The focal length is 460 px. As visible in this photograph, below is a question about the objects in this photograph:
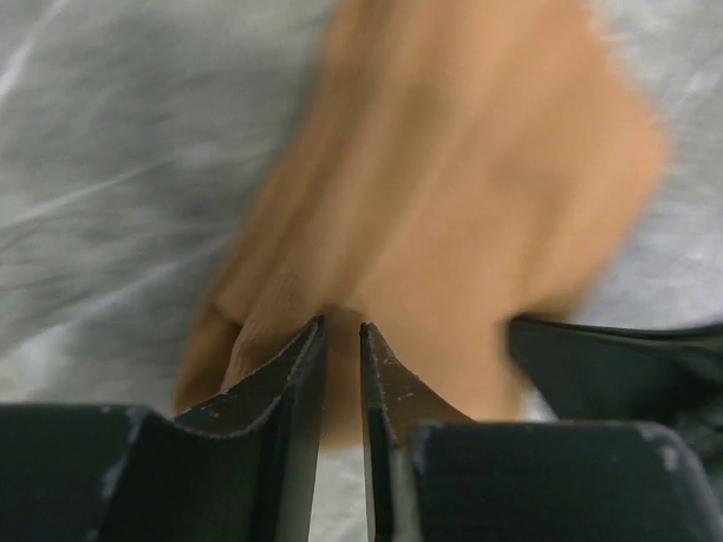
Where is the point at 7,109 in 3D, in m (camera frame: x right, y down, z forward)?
(-0.076, -0.035, 0.098)

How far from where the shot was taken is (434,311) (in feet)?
0.618

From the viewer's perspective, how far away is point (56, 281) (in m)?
0.116

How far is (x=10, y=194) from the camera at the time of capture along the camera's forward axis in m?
0.104

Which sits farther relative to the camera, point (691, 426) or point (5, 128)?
point (691, 426)

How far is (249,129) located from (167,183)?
28 millimetres

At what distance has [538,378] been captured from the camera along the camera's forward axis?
0.724 ft

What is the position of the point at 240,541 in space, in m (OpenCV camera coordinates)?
(-0.016, 0.036, 0.060)

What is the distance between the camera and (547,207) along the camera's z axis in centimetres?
19.6

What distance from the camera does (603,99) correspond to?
0.188 m

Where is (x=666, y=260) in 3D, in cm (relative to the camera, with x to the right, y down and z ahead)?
(25.7, -0.9, 38.6)

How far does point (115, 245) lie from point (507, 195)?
0.468 ft

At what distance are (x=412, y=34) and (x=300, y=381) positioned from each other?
11.1 centimetres

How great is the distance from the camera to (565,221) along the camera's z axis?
20.0 centimetres

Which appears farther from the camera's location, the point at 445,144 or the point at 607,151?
the point at 607,151

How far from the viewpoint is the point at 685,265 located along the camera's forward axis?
16.67 inches

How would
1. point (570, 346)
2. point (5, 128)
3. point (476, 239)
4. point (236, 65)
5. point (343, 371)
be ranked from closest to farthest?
point (5, 128) → point (236, 65) → point (343, 371) → point (476, 239) → point (570, 346)

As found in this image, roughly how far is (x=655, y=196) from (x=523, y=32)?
21.5 centimetres

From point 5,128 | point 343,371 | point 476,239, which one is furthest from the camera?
point 476,239

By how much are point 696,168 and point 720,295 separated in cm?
29.6

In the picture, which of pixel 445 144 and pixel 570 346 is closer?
pixel 445 144

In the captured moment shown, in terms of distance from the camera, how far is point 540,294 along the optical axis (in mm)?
220

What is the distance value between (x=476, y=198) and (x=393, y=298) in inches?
2.01
